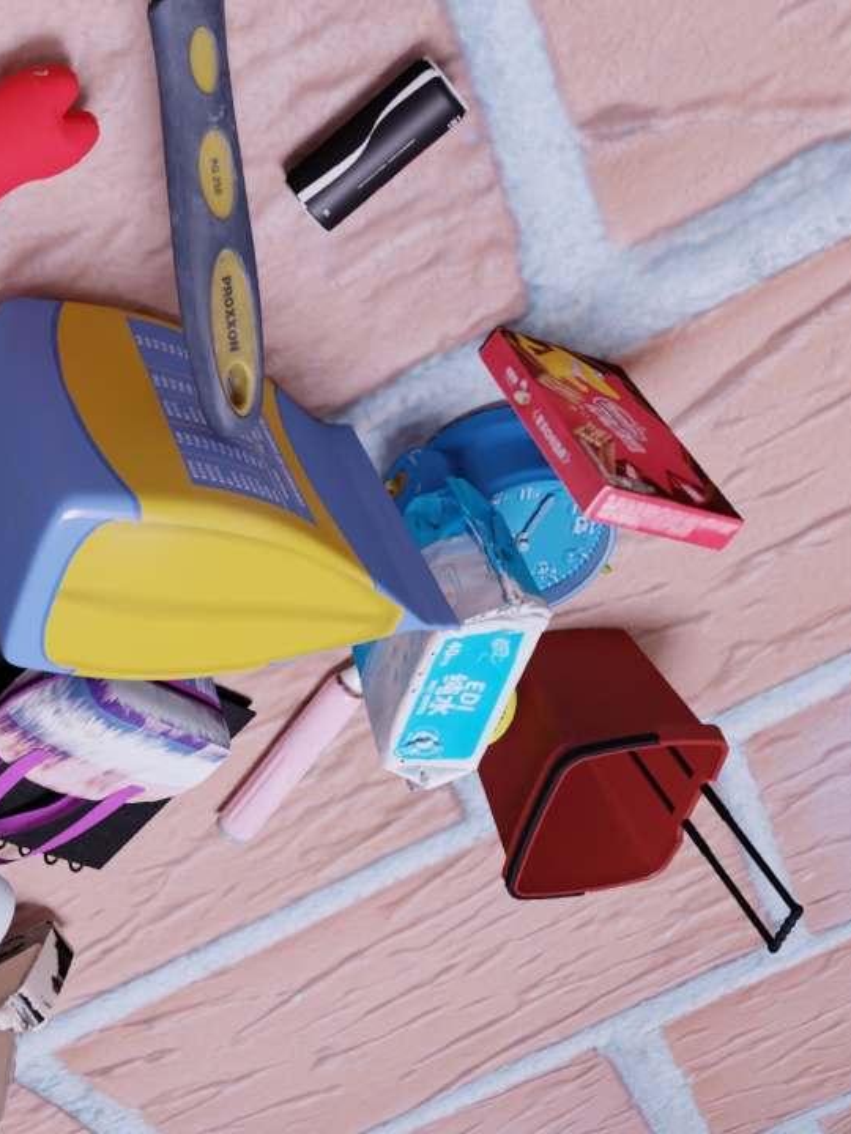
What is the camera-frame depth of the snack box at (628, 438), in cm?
71.2
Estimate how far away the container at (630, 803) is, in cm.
88.0
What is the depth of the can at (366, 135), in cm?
62.9
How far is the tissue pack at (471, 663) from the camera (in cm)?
72.7
